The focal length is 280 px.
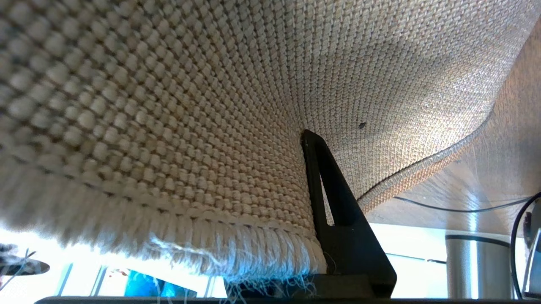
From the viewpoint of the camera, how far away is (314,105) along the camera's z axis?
9.9cm

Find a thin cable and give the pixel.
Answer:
(443, 209)

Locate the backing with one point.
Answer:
(190,105)

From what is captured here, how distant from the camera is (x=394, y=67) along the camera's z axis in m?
0.10
